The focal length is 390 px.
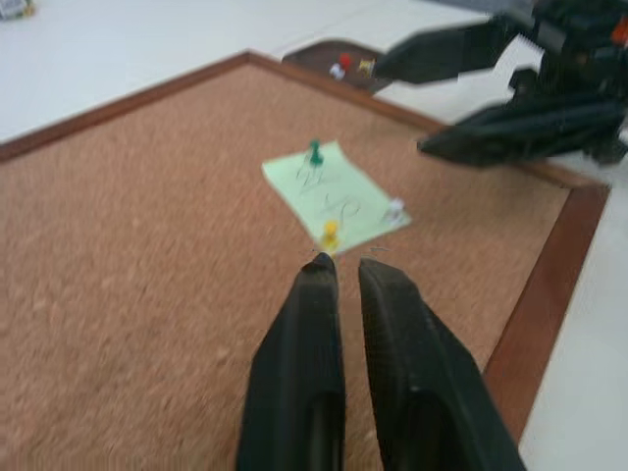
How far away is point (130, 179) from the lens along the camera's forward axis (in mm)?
207

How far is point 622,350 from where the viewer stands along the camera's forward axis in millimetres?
153

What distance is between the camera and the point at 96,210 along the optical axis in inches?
7.41

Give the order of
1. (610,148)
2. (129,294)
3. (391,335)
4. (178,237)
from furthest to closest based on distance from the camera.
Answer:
(610,148) → (178,237) → (129,294) → (391,335)

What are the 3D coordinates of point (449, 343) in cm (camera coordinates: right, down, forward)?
(2.4, 1.9, 6.8)

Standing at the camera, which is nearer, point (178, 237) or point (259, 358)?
point (259, 358)

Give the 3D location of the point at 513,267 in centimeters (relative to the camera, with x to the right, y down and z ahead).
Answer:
(9.0, 1.3, 17.3)

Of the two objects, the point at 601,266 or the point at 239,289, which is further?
the point at 601,266

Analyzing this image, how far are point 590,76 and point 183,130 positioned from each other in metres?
0.221

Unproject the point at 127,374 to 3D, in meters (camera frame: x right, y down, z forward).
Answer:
(-0.064, 0.046, 0.131)

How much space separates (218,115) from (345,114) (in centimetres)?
8.7

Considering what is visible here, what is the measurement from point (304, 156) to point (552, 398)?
0.546ft

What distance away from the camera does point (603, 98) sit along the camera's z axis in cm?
17.5

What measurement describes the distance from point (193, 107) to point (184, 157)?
0.205ft

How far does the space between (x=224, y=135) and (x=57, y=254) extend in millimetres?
118

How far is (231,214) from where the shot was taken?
0.190 metres

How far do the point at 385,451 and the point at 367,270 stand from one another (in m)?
0.037

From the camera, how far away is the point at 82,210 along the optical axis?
7.40 inches

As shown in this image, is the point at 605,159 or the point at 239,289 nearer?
the point at 239,289

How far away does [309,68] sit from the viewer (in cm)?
33.1

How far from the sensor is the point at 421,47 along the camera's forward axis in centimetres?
20.8

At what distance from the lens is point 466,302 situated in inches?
6.23

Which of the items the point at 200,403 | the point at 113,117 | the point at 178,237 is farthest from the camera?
the point at 113,117
